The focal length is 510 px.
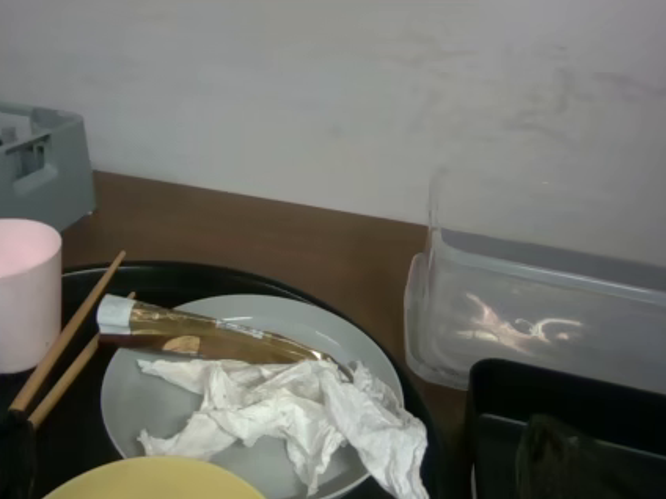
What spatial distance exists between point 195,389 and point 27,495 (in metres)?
0.244

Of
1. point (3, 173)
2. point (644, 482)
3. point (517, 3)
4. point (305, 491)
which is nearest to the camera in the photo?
point (644, 482)

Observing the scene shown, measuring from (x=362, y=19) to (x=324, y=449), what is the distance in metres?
0.436

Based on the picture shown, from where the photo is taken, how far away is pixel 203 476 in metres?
0.226

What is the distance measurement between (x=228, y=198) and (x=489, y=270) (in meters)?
0.331

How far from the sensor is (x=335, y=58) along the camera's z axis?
55.8cm

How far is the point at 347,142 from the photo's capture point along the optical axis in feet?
1.964

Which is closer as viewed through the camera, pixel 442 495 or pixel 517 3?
pixel 442 495

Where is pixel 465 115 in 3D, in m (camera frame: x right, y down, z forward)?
(0.141, -0.145, 0.570)

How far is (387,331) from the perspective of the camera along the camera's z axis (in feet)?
1.405

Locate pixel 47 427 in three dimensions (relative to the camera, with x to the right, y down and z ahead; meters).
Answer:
(-0.169, 0.106, 0.284)

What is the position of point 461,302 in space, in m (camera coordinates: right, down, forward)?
(0.104, 0.043, 0.434)

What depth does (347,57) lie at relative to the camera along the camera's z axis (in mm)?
556

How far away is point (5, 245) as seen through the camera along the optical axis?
31.7 cm

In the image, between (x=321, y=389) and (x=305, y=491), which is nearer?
(x=305, y=491)

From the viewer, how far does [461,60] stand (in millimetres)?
545

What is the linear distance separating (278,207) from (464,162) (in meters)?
0.220

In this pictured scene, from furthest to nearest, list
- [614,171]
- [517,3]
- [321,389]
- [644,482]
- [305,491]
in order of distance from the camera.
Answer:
[614,171], [517,3], [321,389], [305,491], [644,482]

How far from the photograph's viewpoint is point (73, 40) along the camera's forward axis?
58.1cm

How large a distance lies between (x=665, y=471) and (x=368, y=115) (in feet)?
1.354

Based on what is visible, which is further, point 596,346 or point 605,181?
point 605,181

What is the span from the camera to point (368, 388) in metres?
0.306

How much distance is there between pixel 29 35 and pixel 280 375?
555 mm
